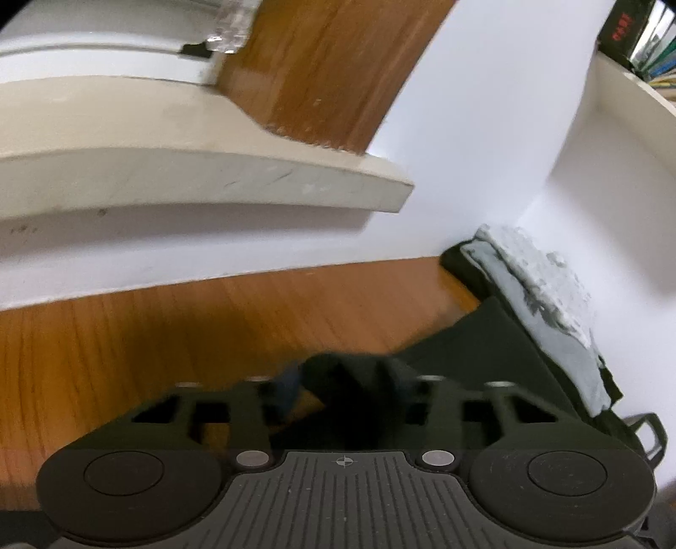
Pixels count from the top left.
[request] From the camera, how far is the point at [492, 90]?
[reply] ~25.8 cm
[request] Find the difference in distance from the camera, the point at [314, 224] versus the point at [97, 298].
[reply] ~10.0 cm
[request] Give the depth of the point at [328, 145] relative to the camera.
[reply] ~17.8 cm
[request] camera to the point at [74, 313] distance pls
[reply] ~13.8 cm
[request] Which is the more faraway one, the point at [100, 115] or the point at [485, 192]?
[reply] the point at [485, 192]
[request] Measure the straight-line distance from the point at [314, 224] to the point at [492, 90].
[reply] ~23.7 cm
